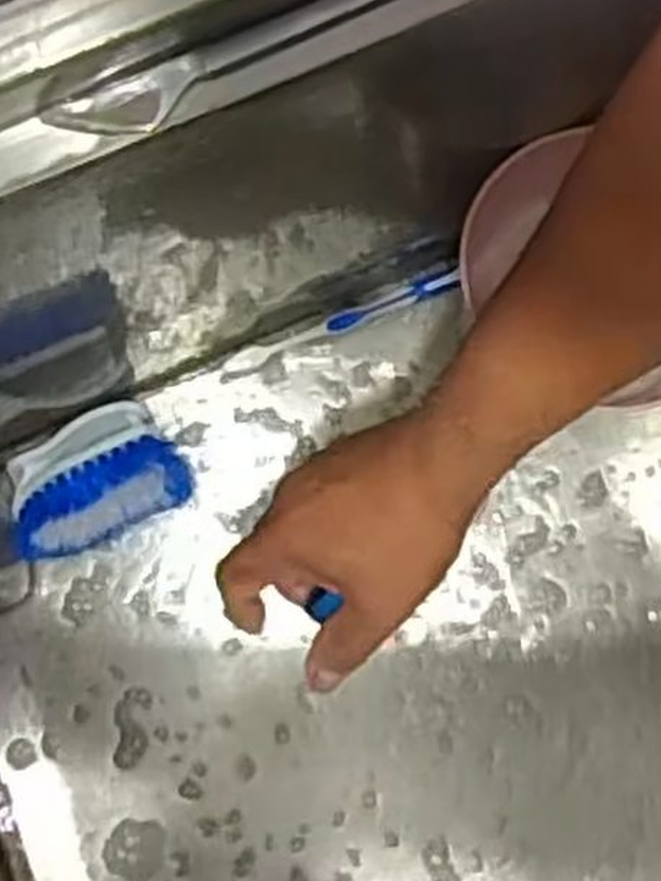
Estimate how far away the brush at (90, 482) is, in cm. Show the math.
Opposite edges: (15, 538), (184, 455)
Actual size across the line of sight ≈ 11.8 cm
Size in the image = √((184 − 15)² + (538 − 455)²) = 188 px
Focal length ≈ 1140 px
Distance from the camera = focal length × actual size ÷ size in the image = 1140 × 11.8 ÷ 188 = 71.6 cm
